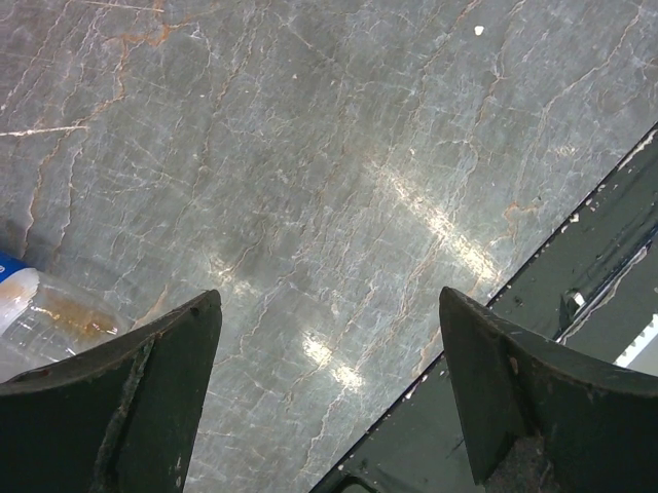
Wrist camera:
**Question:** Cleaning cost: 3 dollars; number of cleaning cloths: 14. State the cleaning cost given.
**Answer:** The cleaning cost is 3 dollars.

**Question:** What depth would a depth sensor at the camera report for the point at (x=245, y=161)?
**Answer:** 27.3 cm.

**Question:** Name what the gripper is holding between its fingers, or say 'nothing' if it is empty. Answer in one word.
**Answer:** Nothing

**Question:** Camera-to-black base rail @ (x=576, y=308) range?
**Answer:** 31.7 cm.

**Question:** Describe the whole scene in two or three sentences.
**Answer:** Two dark gripper fingers reach in from the bottom of the view over a grey, cracked and scuffed surface with a few bright reflections. A clear object with a blue and white part is partly visible at the left edge. A dark rail or border runs diagonally across the lower right.

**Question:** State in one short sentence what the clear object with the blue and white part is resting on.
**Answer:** It is on the grey, cracked surface.

